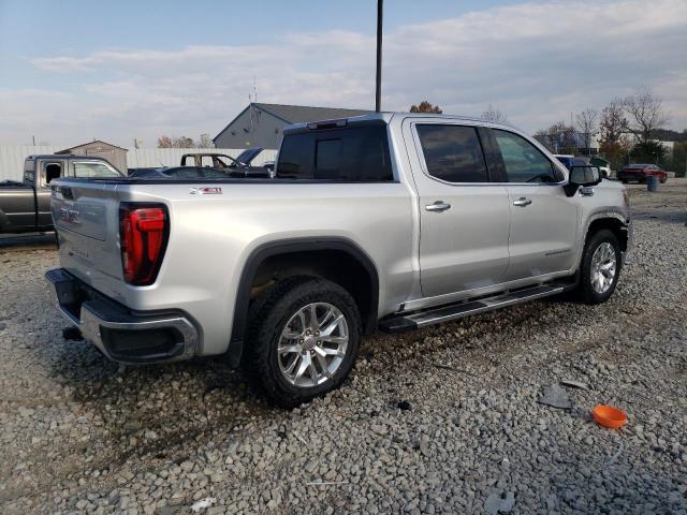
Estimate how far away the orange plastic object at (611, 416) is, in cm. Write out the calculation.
Edges: (591, 411), (626, 422)
Physical size ≈ 21.9 cm
Size in pixels = √((626 - 591)² + (422 - 411)²) = 37 px
Focal length ≈ 540 px
Distance from the camera = focal length · physical size / size in pixels = 540 · 21.9 / 37 = 319.6 cm
